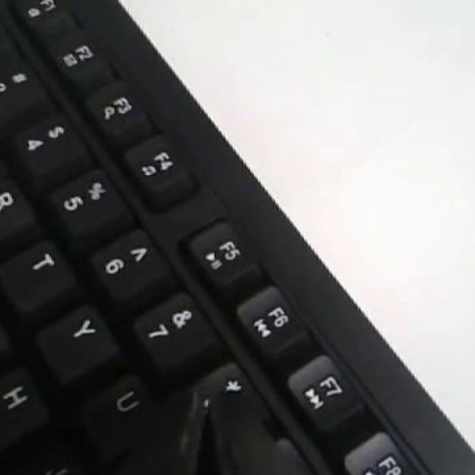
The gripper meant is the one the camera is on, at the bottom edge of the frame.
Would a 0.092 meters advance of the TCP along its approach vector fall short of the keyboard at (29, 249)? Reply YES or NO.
NO
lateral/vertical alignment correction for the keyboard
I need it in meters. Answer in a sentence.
To point right at the keyboard, I need to shift 0.039 meters left and 0.031 meters up.
